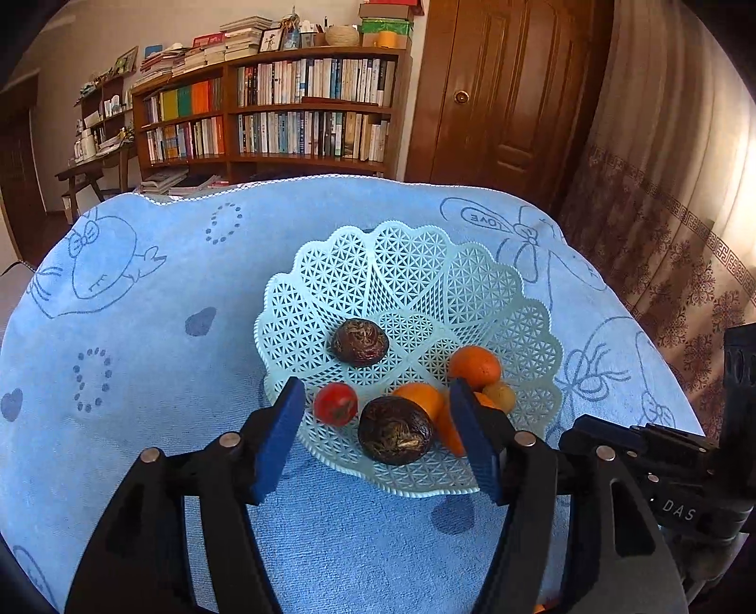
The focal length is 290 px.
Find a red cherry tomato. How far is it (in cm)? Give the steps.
Position in the image: (334, 405)
Opposite edges: (313, 404), (357, 404)
Size in the image = 357 − 313 = 44 px
True size ≈ 2.6 cm
Distance = focal length × true size / size in the image = 290 × 2.6 / 44 = 17.1 cm
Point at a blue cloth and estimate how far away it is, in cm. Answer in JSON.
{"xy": [130, 350], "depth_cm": 18.9}
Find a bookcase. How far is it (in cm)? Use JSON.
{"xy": [219, 133], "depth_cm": 114.3}
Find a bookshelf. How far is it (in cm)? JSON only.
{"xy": [237, 165], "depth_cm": 125.2}
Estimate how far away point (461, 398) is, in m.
0.104
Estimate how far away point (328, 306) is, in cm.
23.3
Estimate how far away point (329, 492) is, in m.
0.153
